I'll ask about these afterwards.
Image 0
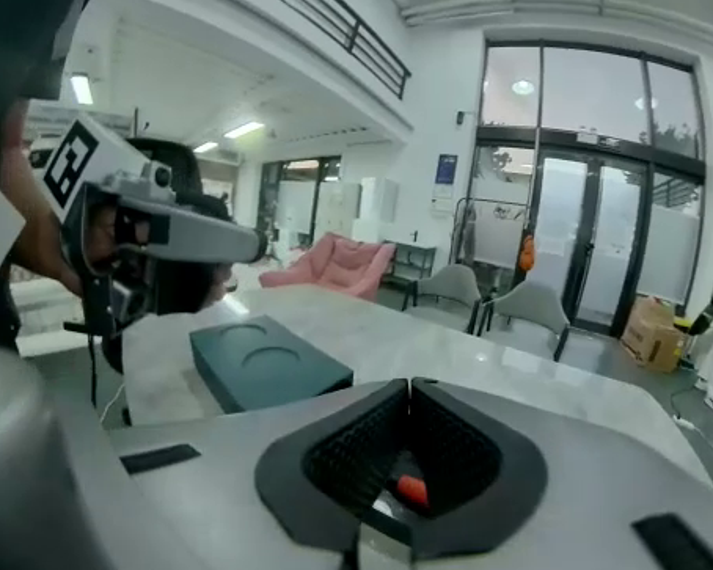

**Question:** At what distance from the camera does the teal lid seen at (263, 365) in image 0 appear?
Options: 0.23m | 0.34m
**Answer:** 0.34m

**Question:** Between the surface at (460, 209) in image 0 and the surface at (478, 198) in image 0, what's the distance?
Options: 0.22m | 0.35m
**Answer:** 0.35m

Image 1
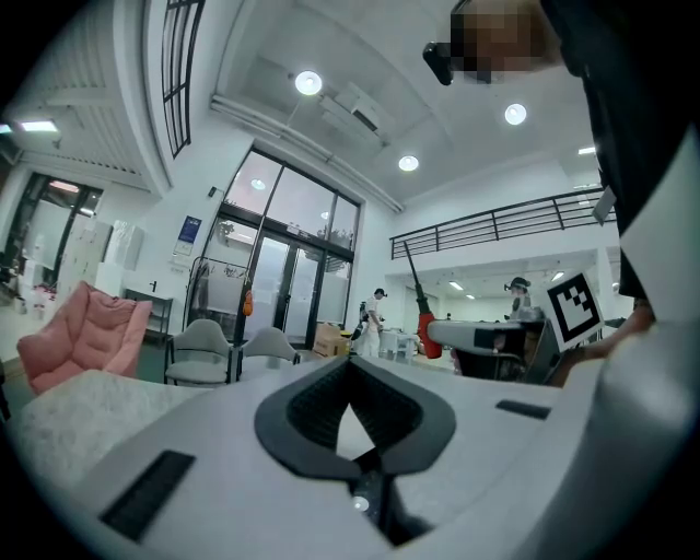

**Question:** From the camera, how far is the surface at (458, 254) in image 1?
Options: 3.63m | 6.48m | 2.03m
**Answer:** 3.63m

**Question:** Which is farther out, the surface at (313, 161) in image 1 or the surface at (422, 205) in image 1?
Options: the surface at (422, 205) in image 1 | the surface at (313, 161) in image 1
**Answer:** the surface at (422, 205) in image 1

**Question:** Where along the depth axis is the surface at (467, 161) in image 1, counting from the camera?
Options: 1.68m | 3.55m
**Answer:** 3.55m

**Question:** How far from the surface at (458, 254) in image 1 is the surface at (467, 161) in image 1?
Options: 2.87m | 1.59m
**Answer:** 2.87m

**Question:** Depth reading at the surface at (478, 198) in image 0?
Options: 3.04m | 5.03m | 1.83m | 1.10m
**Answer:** 3.04m

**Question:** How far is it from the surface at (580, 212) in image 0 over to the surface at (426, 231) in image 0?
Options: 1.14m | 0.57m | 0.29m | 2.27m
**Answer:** 2.27m

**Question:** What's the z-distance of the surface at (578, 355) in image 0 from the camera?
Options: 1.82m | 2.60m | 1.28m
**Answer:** 1.82m

